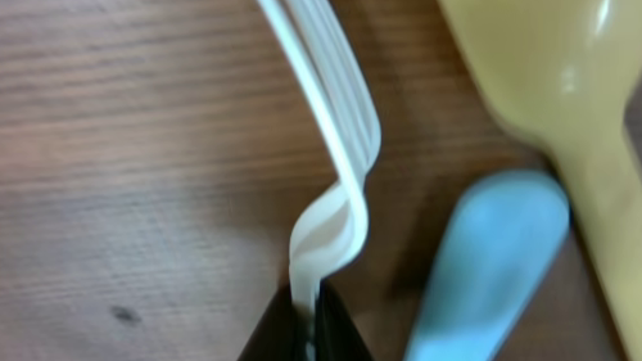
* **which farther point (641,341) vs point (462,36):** Point (641,341)
